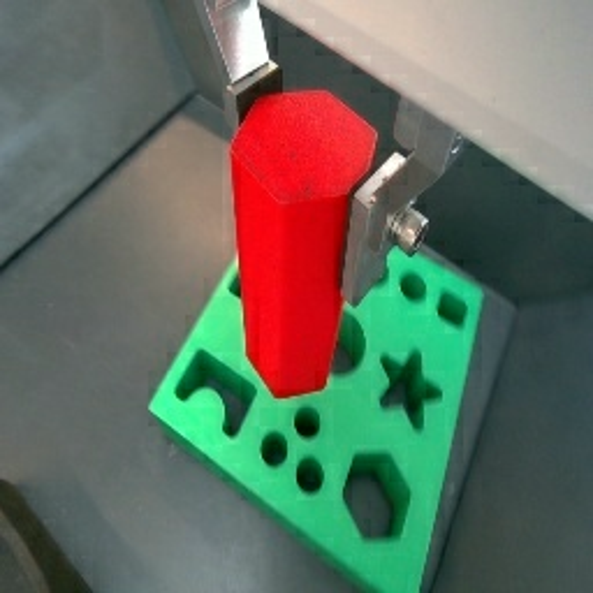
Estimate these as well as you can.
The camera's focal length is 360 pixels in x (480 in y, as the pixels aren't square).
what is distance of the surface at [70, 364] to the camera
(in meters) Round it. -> Approximately 0.36 m.
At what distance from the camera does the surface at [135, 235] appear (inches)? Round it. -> That's 17 in.
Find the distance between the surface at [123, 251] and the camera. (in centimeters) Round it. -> Depth: 42 cm.
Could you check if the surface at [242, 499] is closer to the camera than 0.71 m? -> Yes.
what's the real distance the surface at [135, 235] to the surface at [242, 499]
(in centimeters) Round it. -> It comes to 27 cm.
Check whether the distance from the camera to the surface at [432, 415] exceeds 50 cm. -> No.
